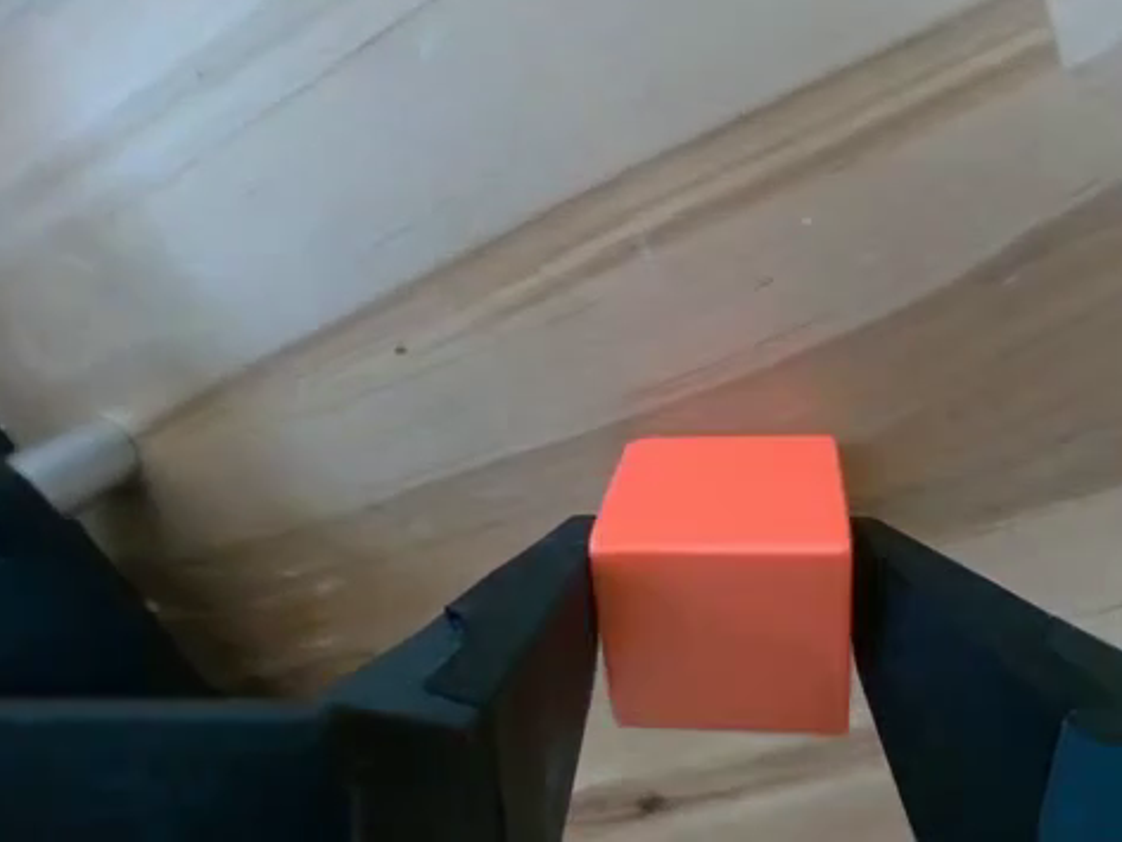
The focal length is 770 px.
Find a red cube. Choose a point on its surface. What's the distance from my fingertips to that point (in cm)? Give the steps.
Where the fingertips would meet: pixel (735, 557), depth ≈ 11.0 cm
Red cube: pixel (727, 579), depth ≈ 8.9 cm
Ahead = object depth - fingertip depth = 8.9 - 11.0 = -2.1 cm
Right of the fingertips ≈ -0.3 cm
Down from the fingertips ≈ -0.1 cm
Straight-line distance = sqrt(ahead^2 + right^2 + down^2) = sqrt((-2.1)^2 + (-0.3)^2 + (-0.1)^2) = 2.1 cm
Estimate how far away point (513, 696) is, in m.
0.065
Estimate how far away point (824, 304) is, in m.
0.105
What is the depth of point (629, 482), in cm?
10.3
